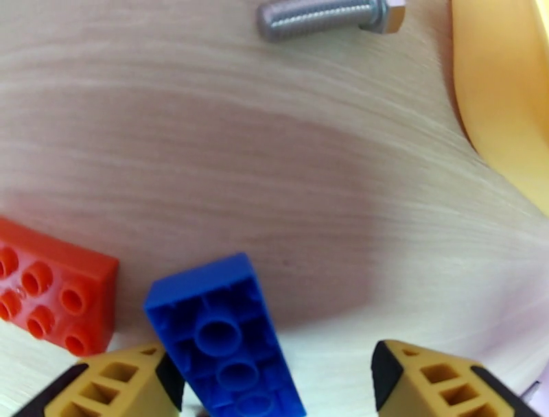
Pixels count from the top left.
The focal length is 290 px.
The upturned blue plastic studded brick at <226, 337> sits 7.3 cm from the camera.
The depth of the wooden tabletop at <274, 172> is 9.3 cm.
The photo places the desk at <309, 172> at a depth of 9.5 cm.
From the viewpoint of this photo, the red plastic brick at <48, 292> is 6.5 cm away.
